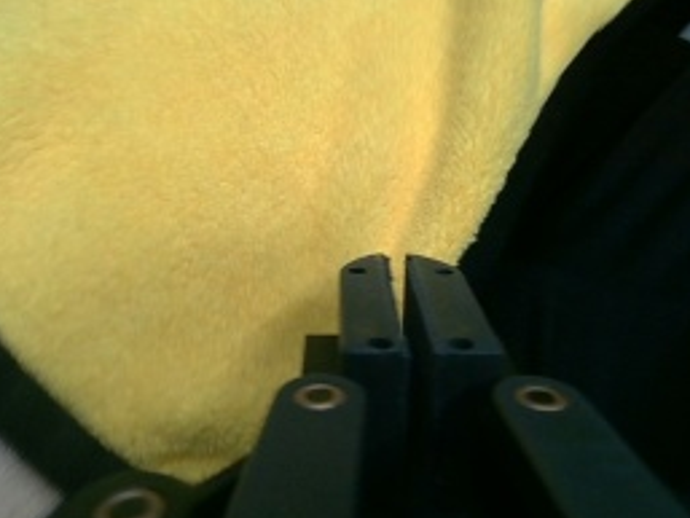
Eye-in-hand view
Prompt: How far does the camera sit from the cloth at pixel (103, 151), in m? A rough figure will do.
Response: around 0.13 m

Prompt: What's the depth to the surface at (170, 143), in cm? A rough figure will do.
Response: around 14 cm

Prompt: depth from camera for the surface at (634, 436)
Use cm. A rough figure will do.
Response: around 22 cm

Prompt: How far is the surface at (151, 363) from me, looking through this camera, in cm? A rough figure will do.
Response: around 12 cm

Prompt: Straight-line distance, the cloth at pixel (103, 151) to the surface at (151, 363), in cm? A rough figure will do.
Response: around 5 cm

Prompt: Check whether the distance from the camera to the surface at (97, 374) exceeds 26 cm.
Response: nope

